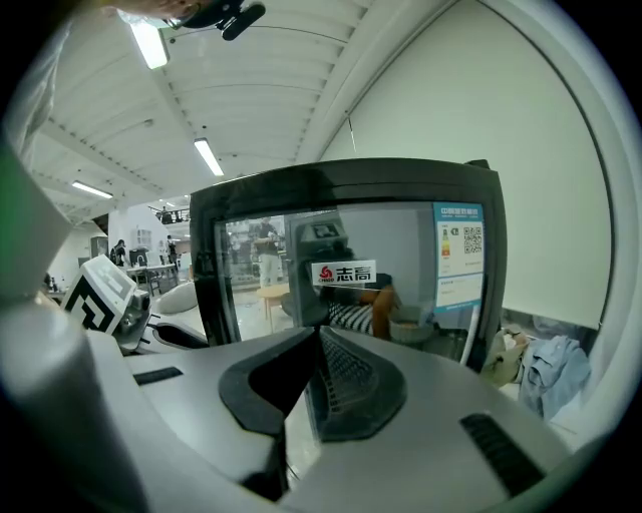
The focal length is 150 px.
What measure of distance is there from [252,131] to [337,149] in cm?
145.4

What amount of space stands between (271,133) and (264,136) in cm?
14.7

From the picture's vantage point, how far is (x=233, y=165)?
279.1 cm

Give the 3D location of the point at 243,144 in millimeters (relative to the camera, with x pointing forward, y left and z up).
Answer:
(2216, 1412, 1969)

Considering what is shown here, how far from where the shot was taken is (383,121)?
40.29 inches

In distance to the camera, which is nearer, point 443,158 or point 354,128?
point 443,158

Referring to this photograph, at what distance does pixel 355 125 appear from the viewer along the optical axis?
4.575 feet

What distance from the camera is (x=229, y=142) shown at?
2.06 meters

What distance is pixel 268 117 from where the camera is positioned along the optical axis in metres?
1.72

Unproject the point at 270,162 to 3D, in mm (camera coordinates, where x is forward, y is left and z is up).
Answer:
(2992, 1138, 2024)

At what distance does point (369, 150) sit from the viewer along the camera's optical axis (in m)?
1.28

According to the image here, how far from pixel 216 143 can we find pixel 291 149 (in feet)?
4.62

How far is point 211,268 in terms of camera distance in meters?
0.16

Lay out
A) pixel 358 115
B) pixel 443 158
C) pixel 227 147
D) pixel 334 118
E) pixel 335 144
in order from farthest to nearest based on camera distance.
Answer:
pixel 227 147 → pixel 335 144 → pixel 334 118 → pixel 358 115 → pixel 443 158

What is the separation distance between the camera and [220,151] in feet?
7.31

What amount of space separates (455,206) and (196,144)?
2.79m

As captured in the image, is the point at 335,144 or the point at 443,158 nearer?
the point at 443,158
